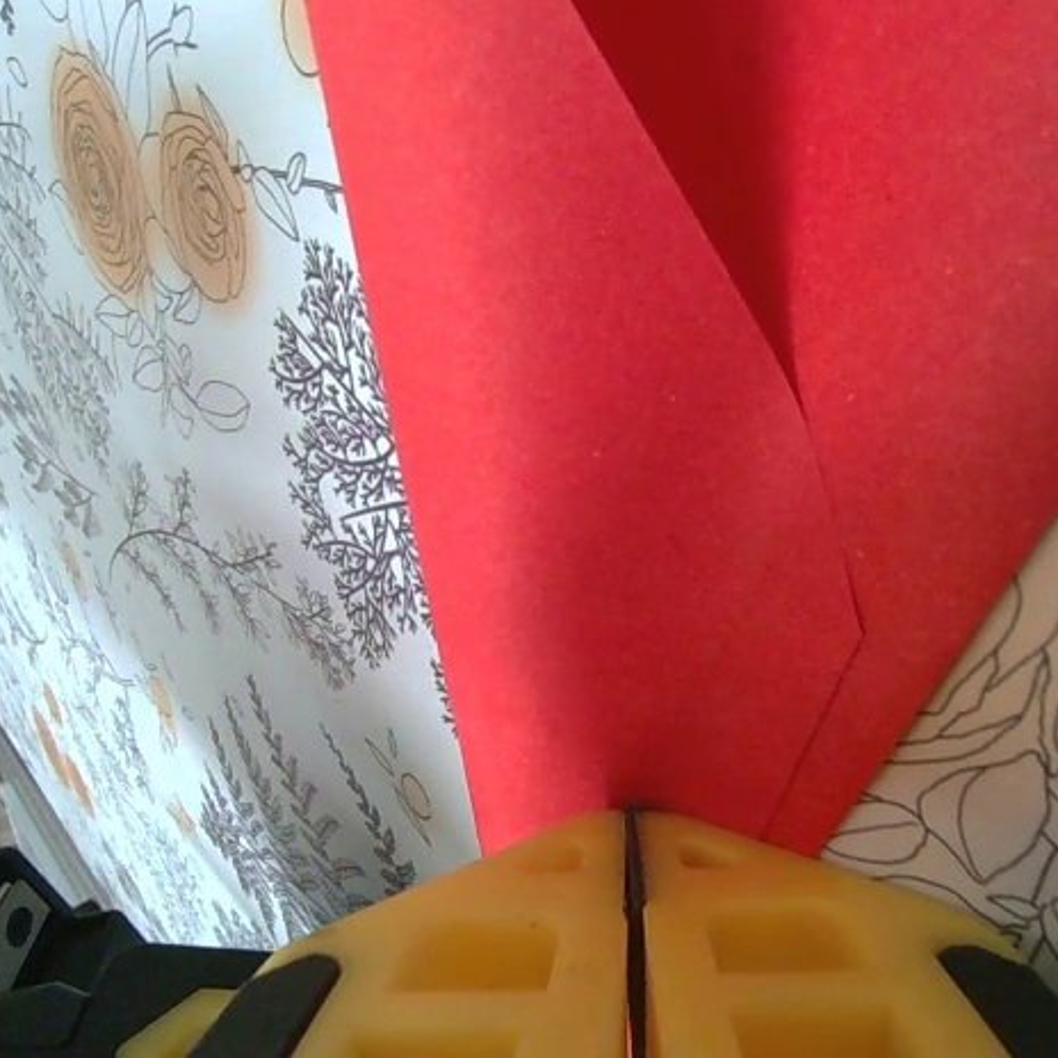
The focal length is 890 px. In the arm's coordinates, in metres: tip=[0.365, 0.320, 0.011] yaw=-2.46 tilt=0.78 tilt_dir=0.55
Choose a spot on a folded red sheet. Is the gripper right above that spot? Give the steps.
Folded red sheet: pixel (666, 375)
Where the gripper would land: (647, 842)
Offset right in the image ≈ 0.007 m
Offset up in the image ≈ 0.052 m
Image right, in the arm's axes = (cos(yaw), sin(yaw)) = (cos(-2.46), sin(-2.46)) = (-0.777, -0.630)
Image up, in the arm's axes = (-sin(yaw), cos(yaw)) = (0.630, -0.777)
Move = offset right · image right + offset up · image up = 0.007 · (-0.777, -0.630) + 0.052 · (0.630, -0.777) = (0.027, -0.045) m
New position = tip + move = (0.365, 0.320) + (0.027, -0.045) = (0.392, 0.275) m
Length of the move = √(0.027² + (-0.045)²) = 0.052 m
Lined up (within 0.02 m)? 0.052 ≥ 0.02, so no
